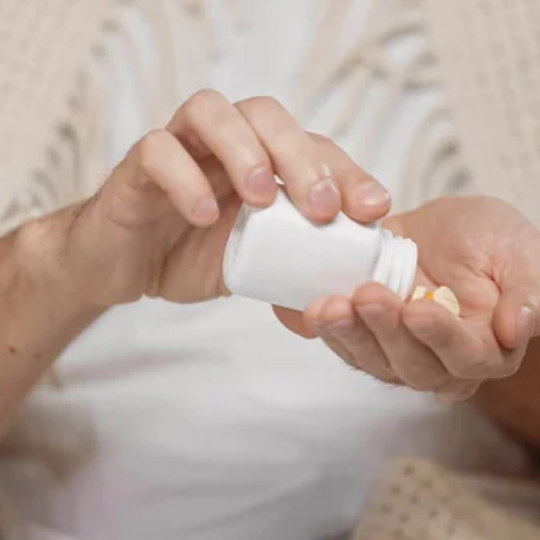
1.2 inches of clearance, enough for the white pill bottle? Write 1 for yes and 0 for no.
0
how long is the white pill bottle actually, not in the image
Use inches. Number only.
3.3
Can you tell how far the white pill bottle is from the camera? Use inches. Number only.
30.3
